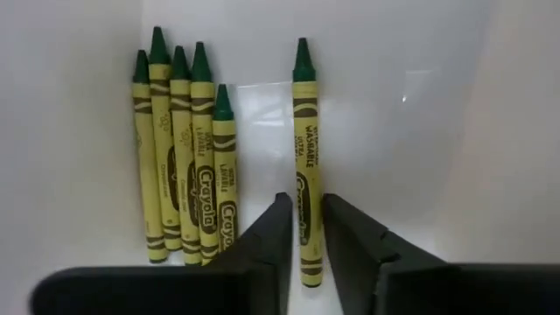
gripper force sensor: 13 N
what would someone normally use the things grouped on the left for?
they're normally used for drawing and coloring.
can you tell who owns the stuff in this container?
no, the photo doesn't show who owns it.
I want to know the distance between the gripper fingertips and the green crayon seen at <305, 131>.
29 mm
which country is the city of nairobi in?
nairobi is in kenya.
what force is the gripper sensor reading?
13 N
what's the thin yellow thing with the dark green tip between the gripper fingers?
a green crayon
